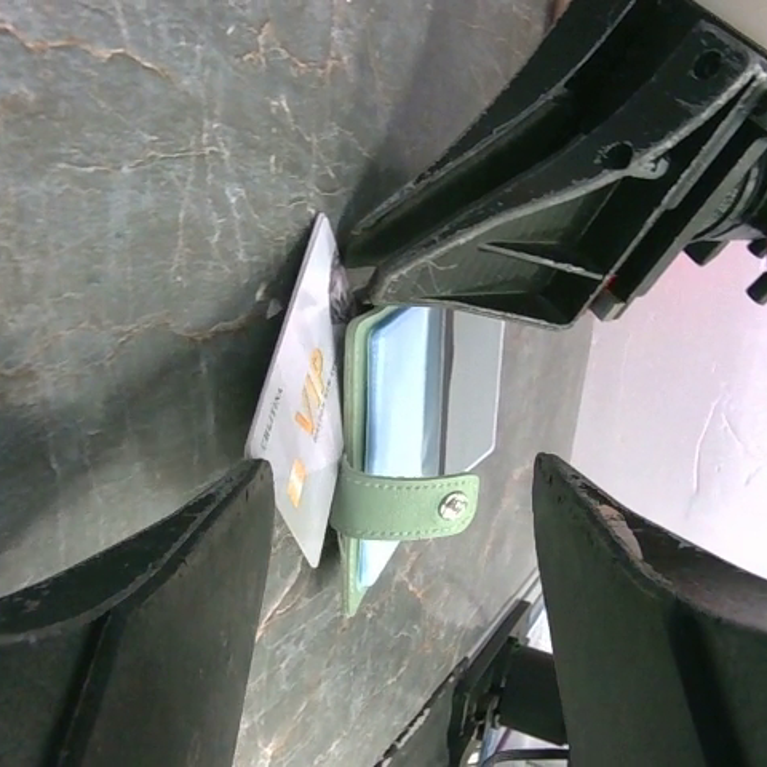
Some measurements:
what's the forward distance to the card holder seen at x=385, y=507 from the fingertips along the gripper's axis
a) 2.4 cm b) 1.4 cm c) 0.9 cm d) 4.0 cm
a
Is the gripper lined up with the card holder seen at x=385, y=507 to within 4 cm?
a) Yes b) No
b
